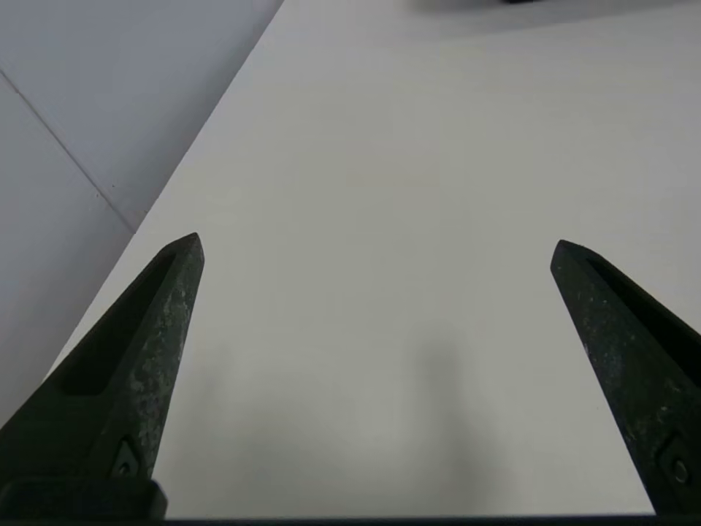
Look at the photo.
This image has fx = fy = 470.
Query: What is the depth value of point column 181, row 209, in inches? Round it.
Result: 14 inches
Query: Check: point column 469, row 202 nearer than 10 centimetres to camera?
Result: no
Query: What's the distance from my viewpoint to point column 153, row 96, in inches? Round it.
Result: 16 inches
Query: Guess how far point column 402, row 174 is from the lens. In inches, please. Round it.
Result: 12 inches
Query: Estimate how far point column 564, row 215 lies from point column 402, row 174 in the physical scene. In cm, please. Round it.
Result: 10 centimetres
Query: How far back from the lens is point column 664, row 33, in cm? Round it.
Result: 34 centimetres
